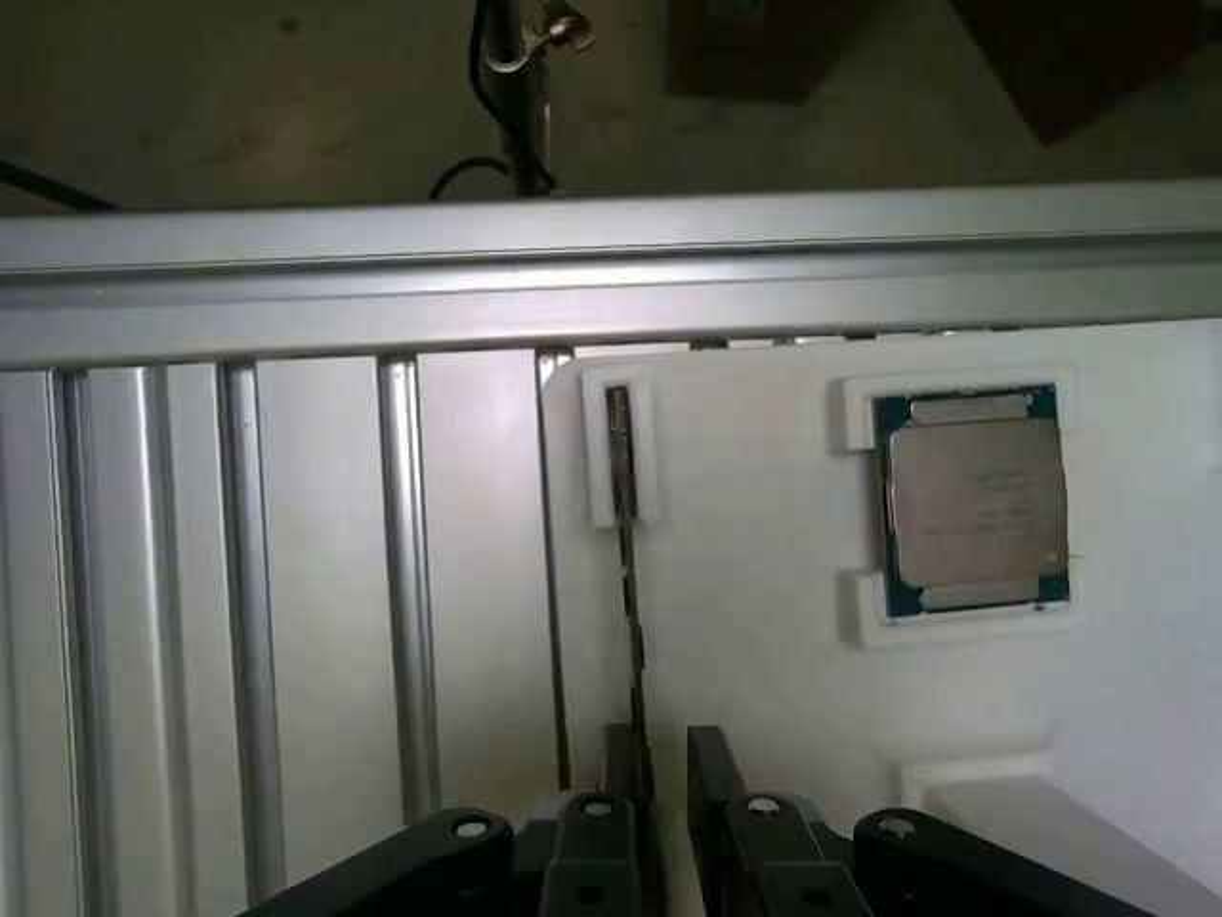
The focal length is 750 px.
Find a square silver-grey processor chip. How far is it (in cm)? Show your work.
Position in the image: (978, 514)
Edges: (887, 510), (1064, 494)
Size in the image = sqrt((1064 - 887)**2 + (510 - 494)**2) = 178 px
Physical size ~ 4.3 cm
Depth = focal length * physical size / size in the image = 750 * 4.3 / 178 = 18.1 cm
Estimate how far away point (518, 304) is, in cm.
19.0
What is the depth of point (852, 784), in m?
0.187
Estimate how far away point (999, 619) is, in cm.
18.2
